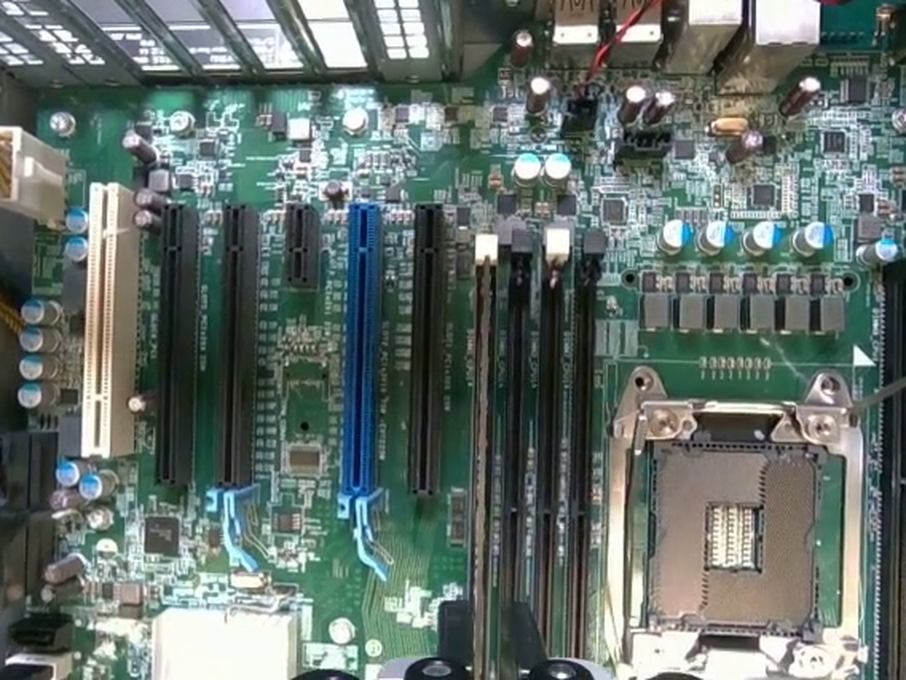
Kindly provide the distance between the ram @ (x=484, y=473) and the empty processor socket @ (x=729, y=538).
~7.9 centimeters

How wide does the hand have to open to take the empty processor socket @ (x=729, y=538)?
Around 4.8 centimeters across.

